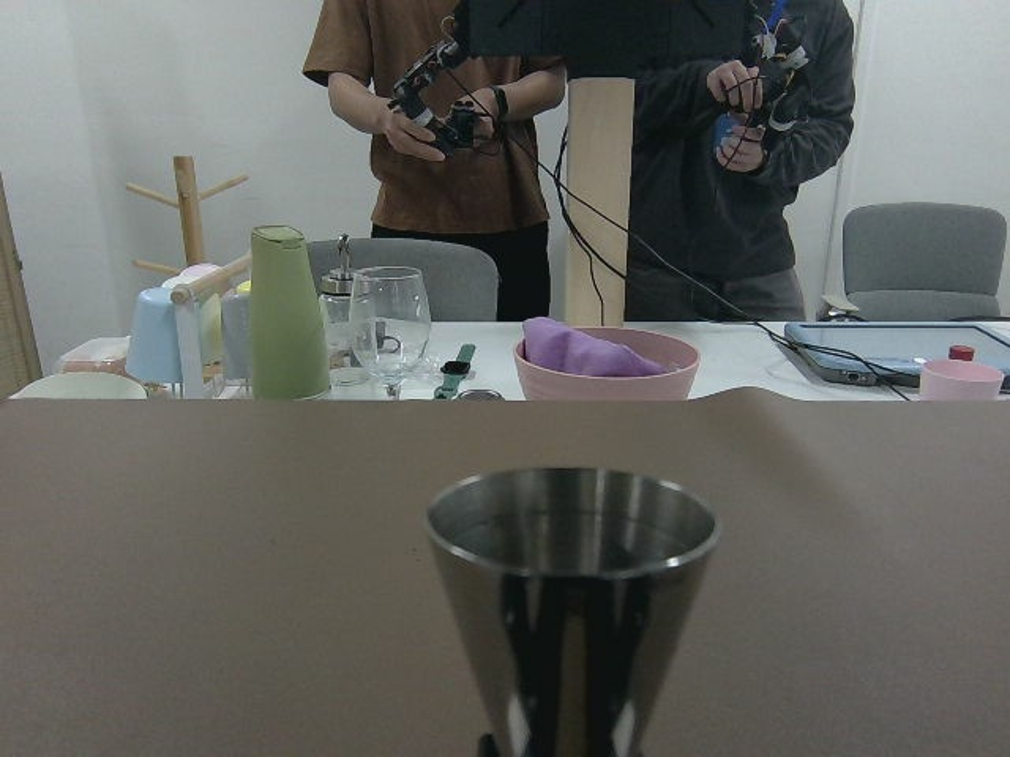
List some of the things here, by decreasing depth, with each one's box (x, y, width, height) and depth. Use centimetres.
- gray office chair: [824, 202, 183, 120], 209.6 cm
- gray office chair: [308, 238, 191, 84], 131.0 cm
- purple cloth: [522, 317, 149, 60], 78.7 cm
- white plate: [14, 372, 133, 27], 77.2 cm
- pink cup: [920, 360, 84, 41], 74.7 cm
- blue cup: [126, 287, 57, 96], 73.3 cm
- pink bowl: [513, 326, 188, 75], 72.1 cm
- clear wine glass: [349, 267, 82, 132], 65.9 cm
- green vase: [249, 226, 81, 173], 65.5 cm

